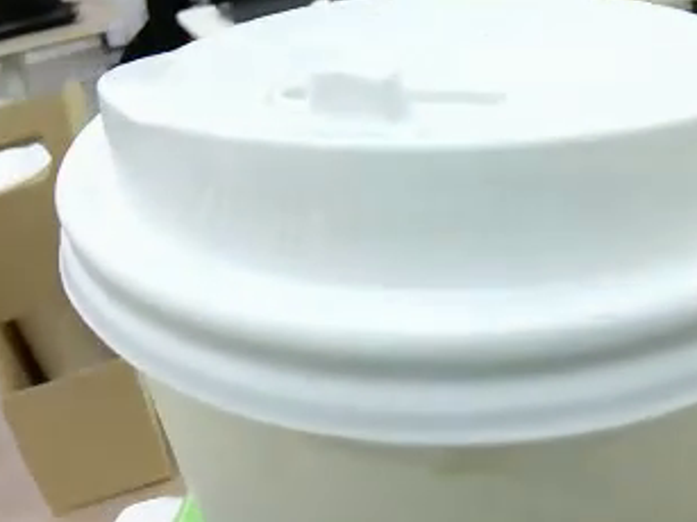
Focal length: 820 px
How far apart are the point at x=80, y=380 and the point at x=17, y=266 in real space, point to point? (Unit: millimetres) 103 millimetres
How far apart are the point at x=114, y=416 and the point at x=135, y=475 in real space, point to point? (Unit: millimetres) 47 millimetres
How far apart are the point at x=126, y=368 and the point at x=57, y=239 in real space, point to point? (Unit: millimetres) 107 millimetres
